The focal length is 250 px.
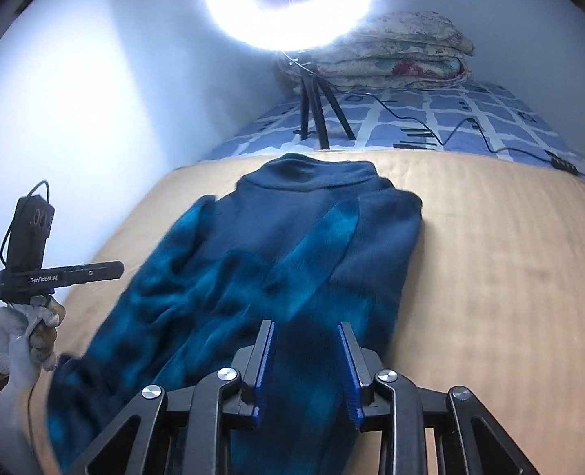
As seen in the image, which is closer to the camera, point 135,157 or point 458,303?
point 458,303

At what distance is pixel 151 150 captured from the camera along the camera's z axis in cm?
49.5

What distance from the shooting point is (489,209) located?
8.43 inches

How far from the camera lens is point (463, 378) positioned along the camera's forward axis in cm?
12.1

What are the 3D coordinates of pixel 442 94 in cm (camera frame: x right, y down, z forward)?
(44.2, -44.2, 56.7)

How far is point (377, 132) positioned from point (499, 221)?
1.009 feet

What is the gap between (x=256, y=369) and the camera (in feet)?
0.258

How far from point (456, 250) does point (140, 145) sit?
60.6 cm

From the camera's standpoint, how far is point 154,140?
0.494m

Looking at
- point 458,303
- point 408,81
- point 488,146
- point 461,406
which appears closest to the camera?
point 461,406

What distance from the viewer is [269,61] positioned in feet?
2.356

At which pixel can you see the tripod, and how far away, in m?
(316,100), 0.389 m

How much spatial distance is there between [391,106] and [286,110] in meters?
0.314

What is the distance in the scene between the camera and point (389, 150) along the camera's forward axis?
0.349 meters

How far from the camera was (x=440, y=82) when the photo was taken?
1.985 feet

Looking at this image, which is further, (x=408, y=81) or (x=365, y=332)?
(x=408, y=81)

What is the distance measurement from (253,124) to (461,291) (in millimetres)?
693

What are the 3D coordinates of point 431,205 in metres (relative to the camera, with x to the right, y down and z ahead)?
(0.151, -0.037, 0.244)
